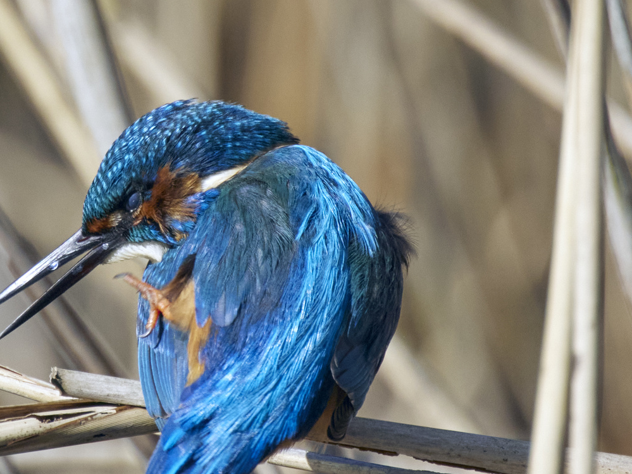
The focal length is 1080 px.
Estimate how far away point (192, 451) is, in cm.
23.0
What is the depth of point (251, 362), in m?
0.244
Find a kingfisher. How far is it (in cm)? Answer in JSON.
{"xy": [235, 291], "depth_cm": 25.7}
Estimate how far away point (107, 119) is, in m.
0.312
